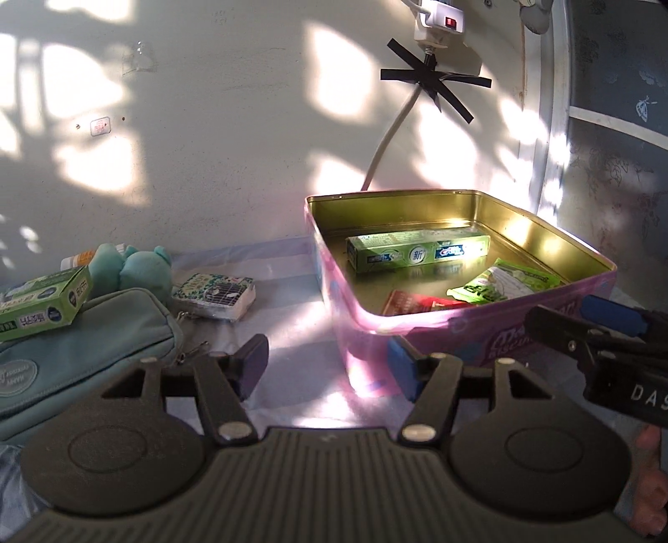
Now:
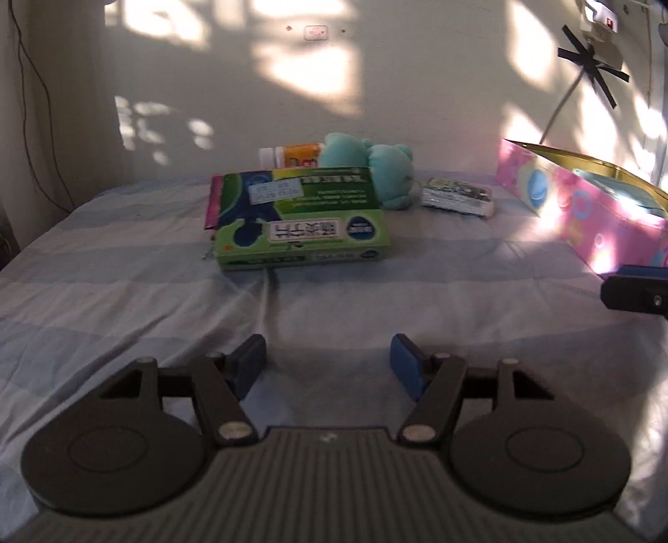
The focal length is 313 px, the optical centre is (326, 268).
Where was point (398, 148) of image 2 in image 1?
[155, 252]
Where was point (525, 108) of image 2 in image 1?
[338, 152]
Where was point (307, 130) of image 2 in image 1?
[108, 227]
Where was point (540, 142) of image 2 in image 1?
[362, 187]
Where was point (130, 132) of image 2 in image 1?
out of view
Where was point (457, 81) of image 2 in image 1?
[246, 143]
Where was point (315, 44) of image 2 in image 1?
[101, 138]
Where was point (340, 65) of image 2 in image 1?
[126, 156]
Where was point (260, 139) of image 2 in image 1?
[74, 240]
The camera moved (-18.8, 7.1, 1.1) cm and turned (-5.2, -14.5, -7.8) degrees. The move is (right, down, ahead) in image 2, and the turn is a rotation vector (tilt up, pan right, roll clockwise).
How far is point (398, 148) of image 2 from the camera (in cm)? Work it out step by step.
Same point in image 1: (155, 252)
Lens distortion: too large to triangulate
Depth ~ 34.1 cm
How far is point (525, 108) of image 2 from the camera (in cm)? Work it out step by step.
Same point in image 1: (338, 152)
Lens distortion: too large to triangulate
Depth ~ 40.6 cm
